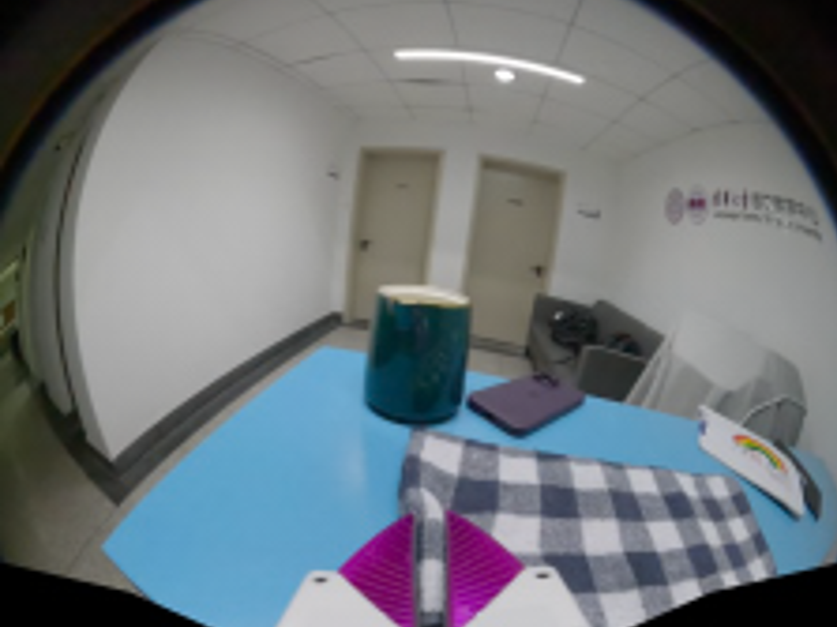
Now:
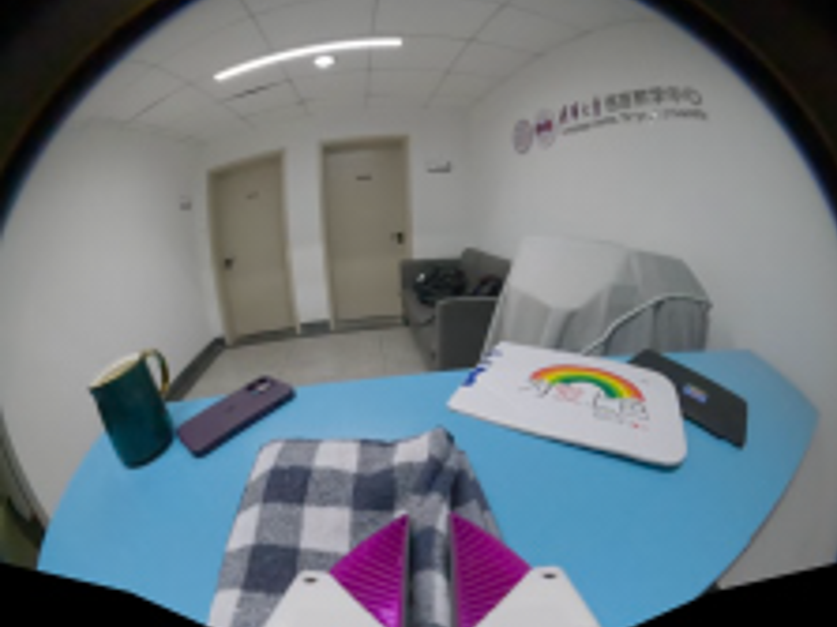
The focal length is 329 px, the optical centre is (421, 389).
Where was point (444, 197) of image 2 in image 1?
[589, 243]
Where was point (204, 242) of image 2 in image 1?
[345, 217]
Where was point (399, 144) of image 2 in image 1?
[555, 179]
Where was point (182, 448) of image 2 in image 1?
[479, 419]
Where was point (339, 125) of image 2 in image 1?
[501, 143]
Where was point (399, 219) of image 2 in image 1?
[542, 253]
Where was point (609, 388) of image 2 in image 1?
[772, 461]
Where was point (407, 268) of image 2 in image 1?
[541, 303]
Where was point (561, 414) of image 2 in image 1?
[756, 471]
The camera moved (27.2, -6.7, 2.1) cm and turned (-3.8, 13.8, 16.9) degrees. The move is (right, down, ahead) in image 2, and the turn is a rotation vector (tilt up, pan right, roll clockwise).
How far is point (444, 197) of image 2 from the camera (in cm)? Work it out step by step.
In image 1: (589, 243)
Lens distortion: too large to triangulate
Depth by eye: about 314.2 cm
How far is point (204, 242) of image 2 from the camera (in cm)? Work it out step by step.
In image 1: (345, 217)
Lens distortion: too large to triangulate
Depth by eye: about 279.8 cm
